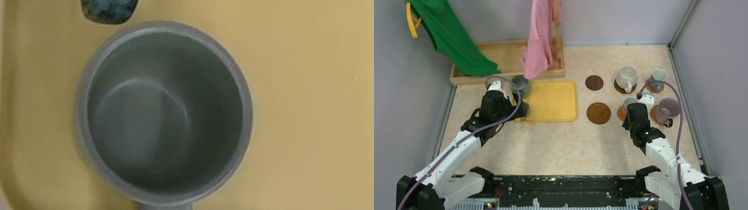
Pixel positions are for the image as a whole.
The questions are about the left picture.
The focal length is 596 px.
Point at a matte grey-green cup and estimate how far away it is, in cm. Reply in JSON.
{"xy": [166, 114], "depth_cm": 26.4}
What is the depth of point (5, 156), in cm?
24.6
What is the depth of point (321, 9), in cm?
29.7
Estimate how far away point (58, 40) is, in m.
0.26
